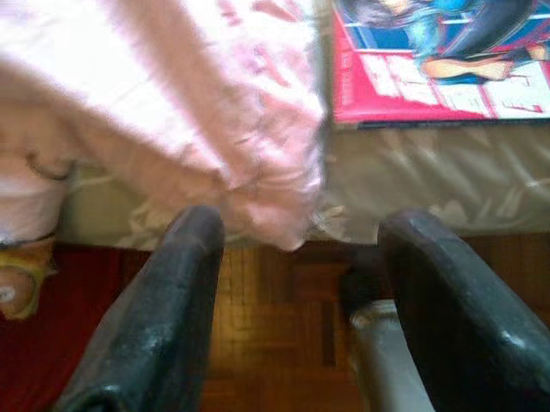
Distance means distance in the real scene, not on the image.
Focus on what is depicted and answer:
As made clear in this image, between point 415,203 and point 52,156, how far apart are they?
0.278m

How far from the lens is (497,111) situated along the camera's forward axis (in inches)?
9.09

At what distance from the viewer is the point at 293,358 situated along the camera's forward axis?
0.898 metres

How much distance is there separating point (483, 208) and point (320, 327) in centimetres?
67.3

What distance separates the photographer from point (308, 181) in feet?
0.778

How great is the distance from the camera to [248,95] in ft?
0.705

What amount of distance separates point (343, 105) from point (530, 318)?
197 millimetres

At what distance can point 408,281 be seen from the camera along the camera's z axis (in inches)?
3.30

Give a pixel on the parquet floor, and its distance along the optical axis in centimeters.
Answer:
(275, 335), 89.6 centimeters

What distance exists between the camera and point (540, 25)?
227 mm

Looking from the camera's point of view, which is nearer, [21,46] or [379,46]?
[21,46]

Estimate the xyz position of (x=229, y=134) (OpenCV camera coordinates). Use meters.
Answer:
(-0.029, -0.046, 0.221)

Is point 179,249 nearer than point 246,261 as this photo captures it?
Yes

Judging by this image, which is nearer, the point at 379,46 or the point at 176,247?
the point at 176,247

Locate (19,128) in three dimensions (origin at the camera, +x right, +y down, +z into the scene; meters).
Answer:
(-0.177, -0.053, 0.236)

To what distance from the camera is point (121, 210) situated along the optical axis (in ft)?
0.943

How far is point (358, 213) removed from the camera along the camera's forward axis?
28.5cm

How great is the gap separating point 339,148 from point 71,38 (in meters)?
0.181
